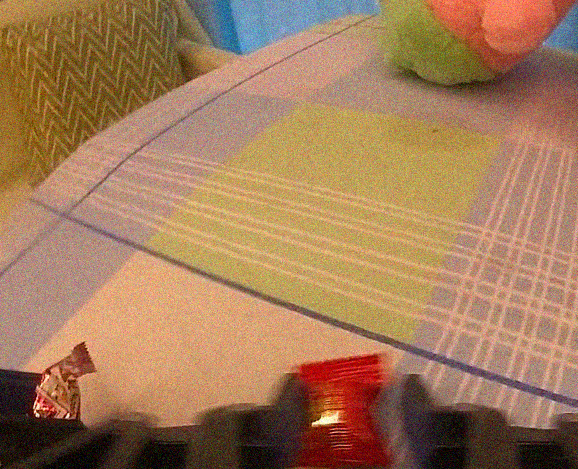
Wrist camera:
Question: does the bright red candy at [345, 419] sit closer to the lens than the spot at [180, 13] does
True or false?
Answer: True

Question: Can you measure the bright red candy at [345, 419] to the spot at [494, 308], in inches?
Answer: Approx. 3.6 inches

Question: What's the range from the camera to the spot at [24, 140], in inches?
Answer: Approx. 40.9 inches

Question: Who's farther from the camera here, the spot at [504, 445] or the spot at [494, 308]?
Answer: The spot at [494, 308]

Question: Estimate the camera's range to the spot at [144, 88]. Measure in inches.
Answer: Approx. 40.9 inches

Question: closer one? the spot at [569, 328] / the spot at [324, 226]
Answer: The spot at [569, 328]

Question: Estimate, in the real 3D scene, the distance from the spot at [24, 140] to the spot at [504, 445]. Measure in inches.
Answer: Approx. 47.3 inches

